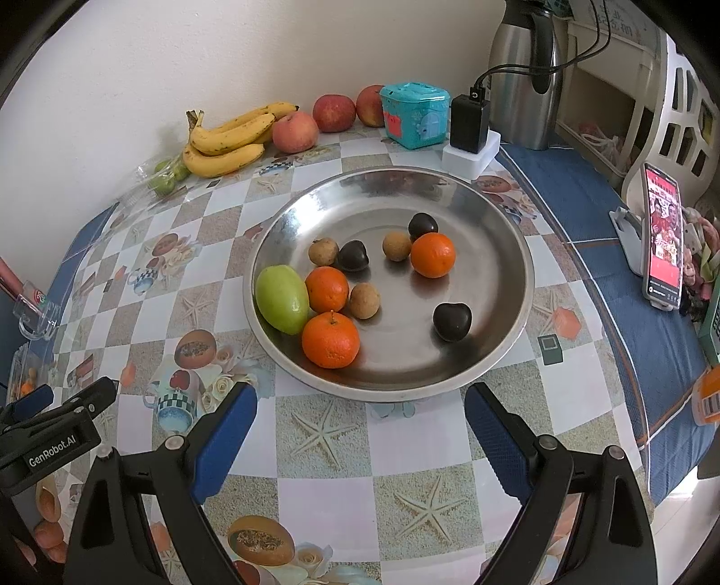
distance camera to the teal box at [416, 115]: 287 mm
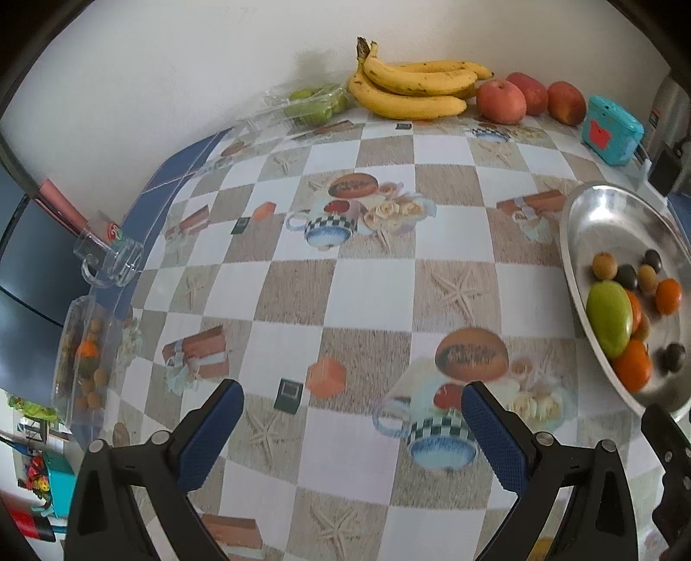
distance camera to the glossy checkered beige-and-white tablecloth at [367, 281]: 209 mm
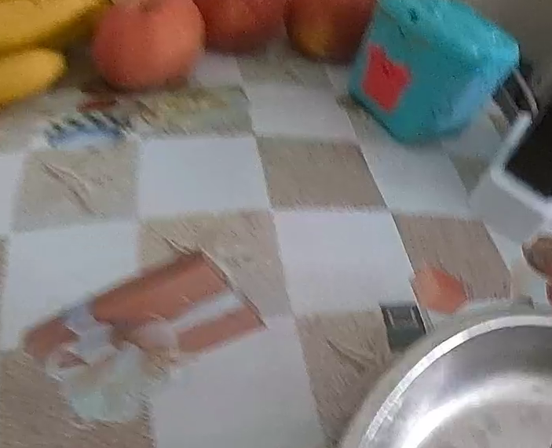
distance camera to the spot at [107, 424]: 165 mm
